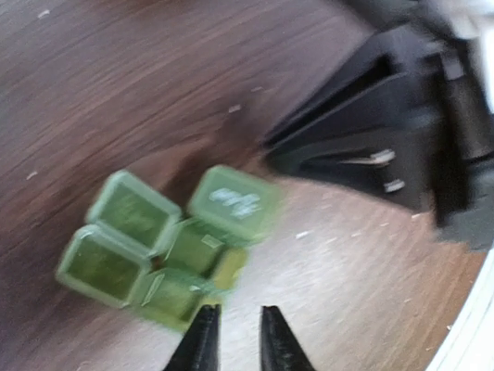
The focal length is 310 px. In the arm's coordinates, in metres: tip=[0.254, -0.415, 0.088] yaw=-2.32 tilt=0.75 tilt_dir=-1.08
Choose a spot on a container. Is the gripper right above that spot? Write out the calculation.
Container: at (129, 209)
Spot straight below the gripper: (206, 292)
Error right in the image ≈ -0.040 m
Error up in the image ≈ 0.040 m
Image right, in the arm's axes = (cos(yaw), sin(yaw)) = (cos(-2.32), sin(-2.32)) = (-0.681, -0.732)
Image up, in the arm's axes = (-sin(yaw), cos(yaw)) = (0.732, -0.681)
Move = error right × image right + error up × image up = -0.040 × (-0.681, -0.732) + 0.040 × (0.732, -0.681) = (0.057, 0.002) m
New position = tip + move = (0.254, -0.415) + (0.057, 0.002) = (0.311, -0.413) m
Distance to move = √(0.057² + 0.002²) = 0.057 m
Lined up (within 0.02 m)? 0.057 ≥ 0.02, so no
